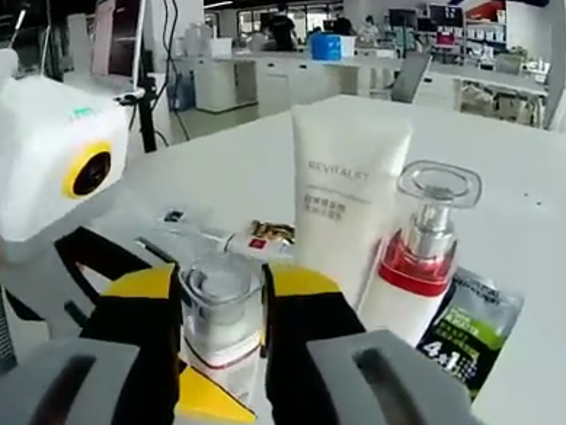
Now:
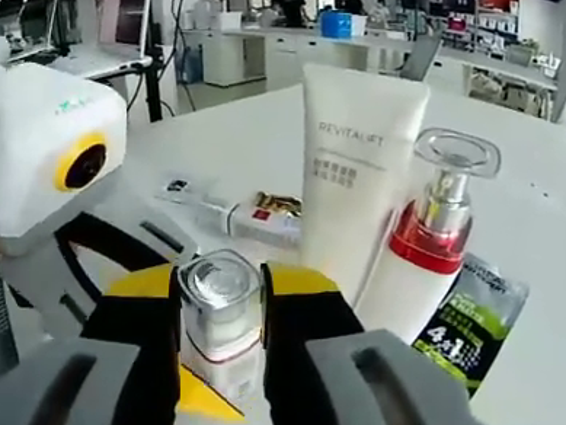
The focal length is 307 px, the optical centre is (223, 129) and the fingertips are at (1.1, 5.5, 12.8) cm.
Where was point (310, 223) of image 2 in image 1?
[303, 254]
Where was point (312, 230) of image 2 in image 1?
[304, 260]
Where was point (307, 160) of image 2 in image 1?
[298, 195]
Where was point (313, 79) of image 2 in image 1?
[302, 117]
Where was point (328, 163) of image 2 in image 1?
[318, 199]
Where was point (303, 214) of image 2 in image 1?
[296, 245]
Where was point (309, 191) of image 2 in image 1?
[301, 224]
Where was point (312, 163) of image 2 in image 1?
[302, 199]
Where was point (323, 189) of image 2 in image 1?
[314, 223]
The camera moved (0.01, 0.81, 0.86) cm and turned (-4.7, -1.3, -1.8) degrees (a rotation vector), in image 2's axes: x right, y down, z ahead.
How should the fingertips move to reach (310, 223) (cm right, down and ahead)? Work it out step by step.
Same point in image 1: (303, 254)
Lens distortion: too large to triangulate
Depth by eye ≈ 14.9 cm
Right of the camera ≈ 4.5 cm
Down from the camera ≈ 4.9 cm
Offset = (right, down, depth) - fingertips = (4.5, 4.9, 14.9) - (1.1, 5.5, 12.8) = (3.4, -0.6, 2.1) cm
Is that point where the fingertips would close? no
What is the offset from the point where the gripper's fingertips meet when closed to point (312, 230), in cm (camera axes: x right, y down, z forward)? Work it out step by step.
Same point in image 1: (304, 260)
Lens distortion: too large to triangulate
Depth by eye ≈ 14.8 cm
Right of the camera ≈ 4.6 cm
Down from the camera ≈ 5.2 cm
Offset = (right, down, depth) - fingertips = (4.6, 5.2, 14.8) - (1.1, 5.5, 12.8) = (3.5, -0.3, 2.0) cm
Is that point where the fingertips would close? no
